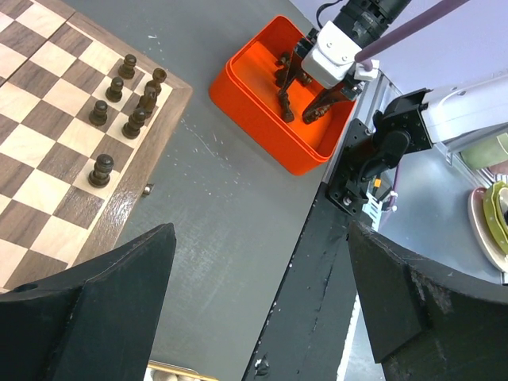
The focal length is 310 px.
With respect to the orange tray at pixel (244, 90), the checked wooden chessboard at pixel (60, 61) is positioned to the left in the frame.
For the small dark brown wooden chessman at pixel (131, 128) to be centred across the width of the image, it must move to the right.
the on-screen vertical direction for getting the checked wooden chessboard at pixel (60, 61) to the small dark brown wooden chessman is down
